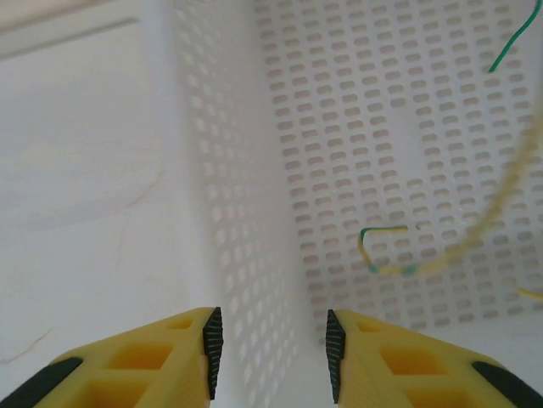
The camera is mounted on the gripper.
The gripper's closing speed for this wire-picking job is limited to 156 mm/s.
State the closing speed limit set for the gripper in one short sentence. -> The closing speed limit is 156 mm/s.
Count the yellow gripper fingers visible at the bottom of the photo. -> Two fingers
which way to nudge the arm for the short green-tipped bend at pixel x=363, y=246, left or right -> right
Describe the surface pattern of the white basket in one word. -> Perforated
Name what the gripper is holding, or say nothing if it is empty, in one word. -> Nothing
